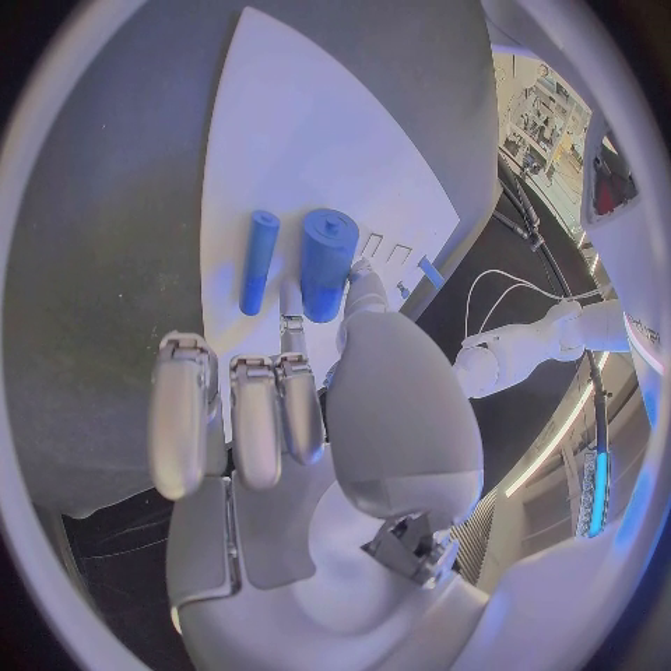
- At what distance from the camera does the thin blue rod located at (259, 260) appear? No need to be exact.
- 4 in
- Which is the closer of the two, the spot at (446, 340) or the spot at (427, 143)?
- the spot at (427, 143)
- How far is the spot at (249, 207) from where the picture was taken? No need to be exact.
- 3 in
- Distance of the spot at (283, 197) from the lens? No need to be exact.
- 3 in
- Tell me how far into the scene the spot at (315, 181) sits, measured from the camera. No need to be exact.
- 4 in
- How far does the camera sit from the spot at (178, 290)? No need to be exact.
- 3 in
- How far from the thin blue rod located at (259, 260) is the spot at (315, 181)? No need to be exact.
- 2 in
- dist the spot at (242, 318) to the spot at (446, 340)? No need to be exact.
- 33 in
